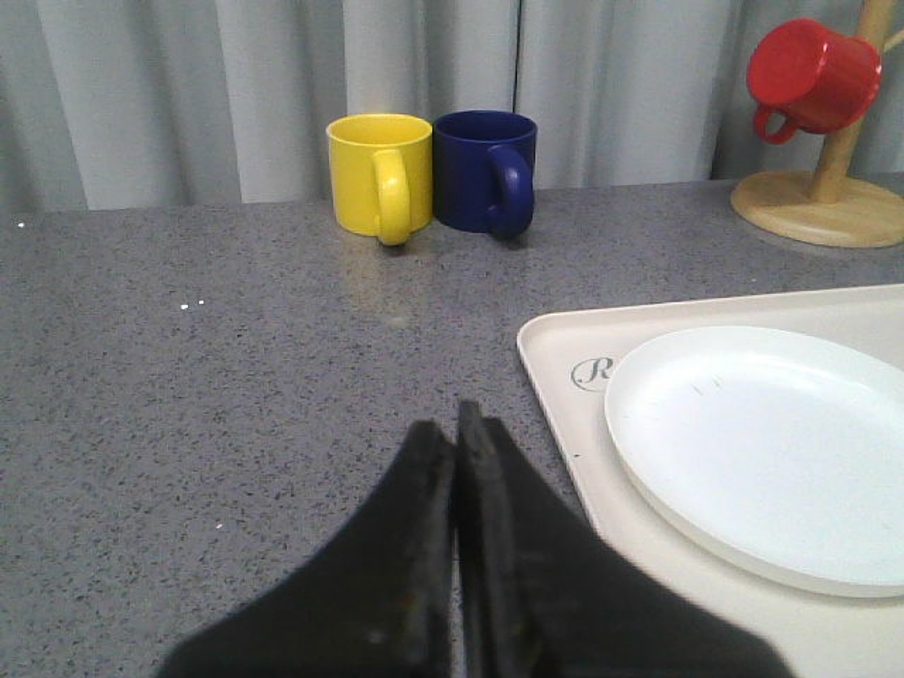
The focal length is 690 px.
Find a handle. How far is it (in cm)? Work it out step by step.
Pixel: (510, 218)
Edge pixels: (510, 146), (510, 236)
Size in the image = 236 - 146 = 90 px
Real size: about 7.1 cm
Depth = focal length * real size / size in the image = 690 * 7.1 / 90 = 54.4 cm
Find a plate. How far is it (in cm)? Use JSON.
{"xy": [757, 434], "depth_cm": 37.4}
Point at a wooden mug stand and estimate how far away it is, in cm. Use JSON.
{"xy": [829, 208], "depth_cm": 60.8}
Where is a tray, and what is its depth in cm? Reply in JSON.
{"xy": [829, 636], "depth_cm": 27.7}
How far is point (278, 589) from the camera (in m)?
0.069
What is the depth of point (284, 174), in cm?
64.1
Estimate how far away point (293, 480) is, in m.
0.347
